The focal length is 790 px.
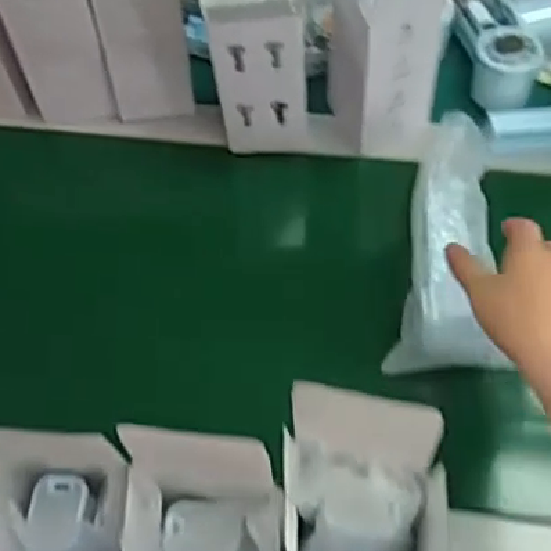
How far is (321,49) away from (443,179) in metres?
0.202

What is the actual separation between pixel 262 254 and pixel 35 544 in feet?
1.585

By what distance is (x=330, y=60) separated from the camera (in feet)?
2.327

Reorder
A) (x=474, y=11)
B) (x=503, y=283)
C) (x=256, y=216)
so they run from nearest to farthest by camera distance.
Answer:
(x=503, y=283) → (x=474, y=11) → (x=256, y=216)

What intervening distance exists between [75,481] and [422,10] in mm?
419

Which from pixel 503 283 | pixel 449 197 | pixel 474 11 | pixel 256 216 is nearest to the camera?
pixel 503 283

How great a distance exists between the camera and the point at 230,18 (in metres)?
0.580

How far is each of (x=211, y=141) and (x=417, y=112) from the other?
0.660 feet

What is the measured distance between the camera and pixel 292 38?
0.608 metres

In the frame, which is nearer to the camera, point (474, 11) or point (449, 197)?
point (449, 197)

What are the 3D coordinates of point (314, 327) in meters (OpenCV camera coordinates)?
(0.043, 0.056, 0.865)

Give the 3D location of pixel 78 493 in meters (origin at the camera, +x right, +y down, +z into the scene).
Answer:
(-0.106, 0.117, 0.433)

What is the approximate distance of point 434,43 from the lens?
0.643 m

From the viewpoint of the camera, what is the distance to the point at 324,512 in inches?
16.51

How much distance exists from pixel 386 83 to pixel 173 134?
21.8 centimetres

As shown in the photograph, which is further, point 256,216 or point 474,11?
point 256,216

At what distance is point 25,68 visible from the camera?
2.234 ft

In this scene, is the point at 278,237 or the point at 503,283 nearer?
the point at 503,283

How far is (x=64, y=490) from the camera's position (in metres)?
0.435

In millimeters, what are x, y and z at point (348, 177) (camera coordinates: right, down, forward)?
(74, -99, 797)

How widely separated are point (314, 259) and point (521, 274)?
409mm

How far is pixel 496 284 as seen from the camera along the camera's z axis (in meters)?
0.453

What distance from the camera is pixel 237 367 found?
0.895 metres
